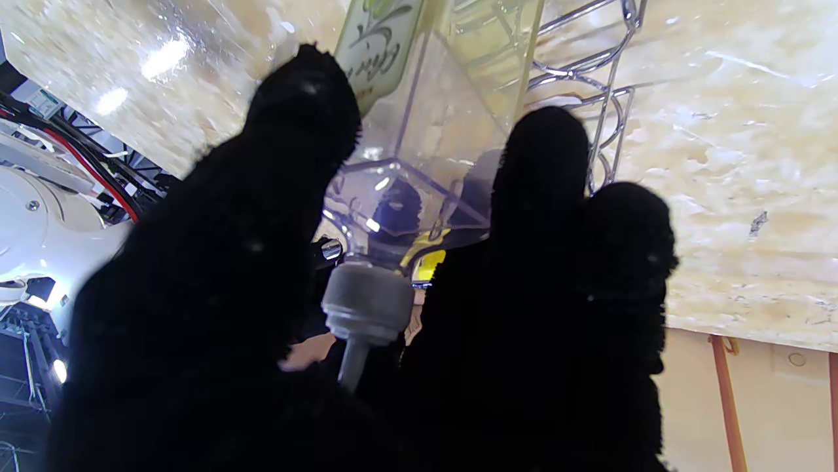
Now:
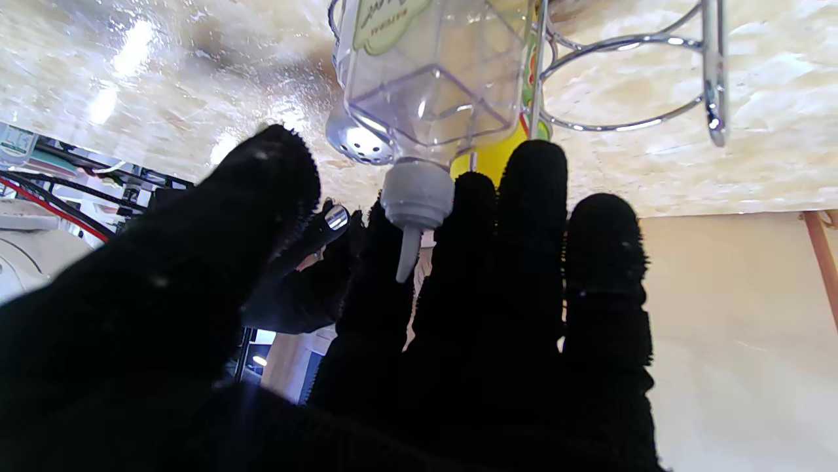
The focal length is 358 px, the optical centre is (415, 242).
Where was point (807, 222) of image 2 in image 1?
[713, 345]
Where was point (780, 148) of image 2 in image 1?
[686, 270]
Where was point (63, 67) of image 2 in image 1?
[134, 59]
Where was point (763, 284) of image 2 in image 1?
[673, 391]
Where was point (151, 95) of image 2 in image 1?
[199, 102]
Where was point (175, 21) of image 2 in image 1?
[252, 55]
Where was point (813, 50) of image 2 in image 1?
[700, 197]
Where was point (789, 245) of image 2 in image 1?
[697, 362]
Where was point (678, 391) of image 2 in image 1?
out of view
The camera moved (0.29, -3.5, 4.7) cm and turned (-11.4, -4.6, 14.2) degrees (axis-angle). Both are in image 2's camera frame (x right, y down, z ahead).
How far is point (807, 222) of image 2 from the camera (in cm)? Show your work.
Match in image 1: (713, 345)
Lens distortion: too large to triangulate
Depth by eye ≈ 36.5 cm
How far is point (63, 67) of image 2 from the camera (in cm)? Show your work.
Match in image 1: (134, 59)
Lens distortion: too large to triangulate
Depth by eye ≈ 34.2 cm
